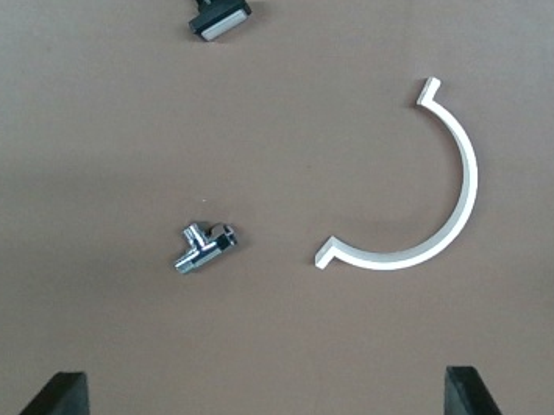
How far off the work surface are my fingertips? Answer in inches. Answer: 15.1
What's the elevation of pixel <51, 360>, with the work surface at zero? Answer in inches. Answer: 0.0
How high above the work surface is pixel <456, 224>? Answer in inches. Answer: 0.6
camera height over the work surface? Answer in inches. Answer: 21.2
